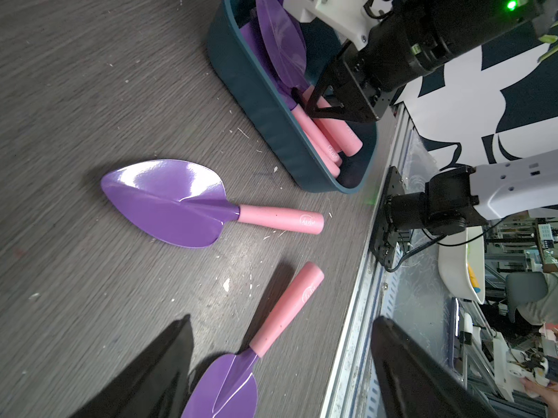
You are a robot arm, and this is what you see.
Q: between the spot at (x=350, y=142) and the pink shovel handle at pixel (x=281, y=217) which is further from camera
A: spot at (x=350, y=142)
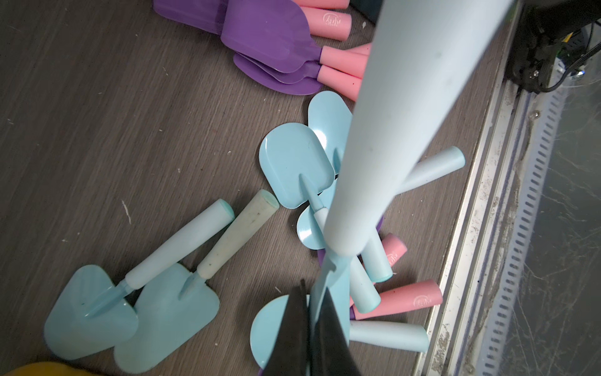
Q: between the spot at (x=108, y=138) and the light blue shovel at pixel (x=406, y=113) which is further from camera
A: spot at (x=108, y=138)
